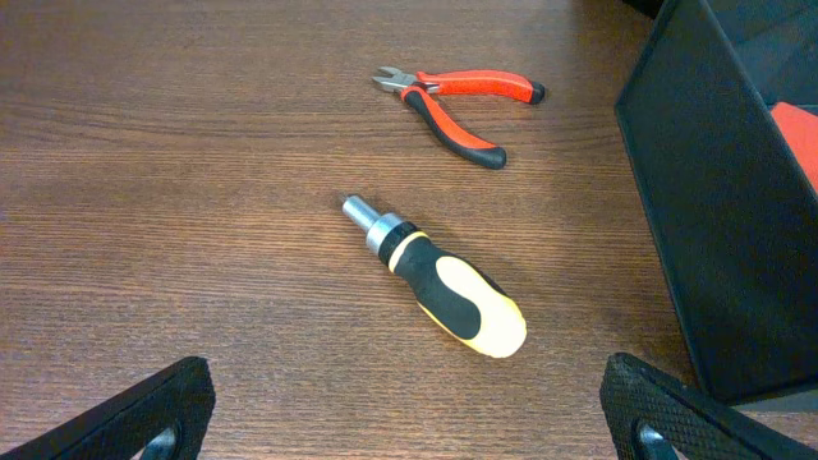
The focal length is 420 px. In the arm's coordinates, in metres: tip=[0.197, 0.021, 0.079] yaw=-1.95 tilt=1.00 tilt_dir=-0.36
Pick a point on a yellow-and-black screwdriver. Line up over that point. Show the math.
Yellow-and-black screwdriver: pixel (464, 300)
Spot straight below the gripper: (415, 425)
Offset right in the picture ~ 0.021 m
Offset up in the picture ~ 0.044 m
Picture right, in the arm's axes = (cos(yaw), sin(yaw)) = (cos(-1.95), sin(-1.95)) = (-0.370, -0.929)
Picture up, in the arm's axes = (-sin(yaw), cos(yaw)) = (0.929, -0.370)
Move = offset right * picture right + offset up * picture up = 0.021 * (-0.370, -0.929) + 0.044 * (0.929, -0.370) = (0.033, -0.036) m
Goal = tip + move = (0.197, 0.021) + (0.033, -0.036) = (0.230, -0.015) m
Distance to move = sqrt(0.033**2 + (-0.036)**2) = 0.049 m
Lined up to begin with (within 0.02 m)? 0.049 >= 0.02, so no
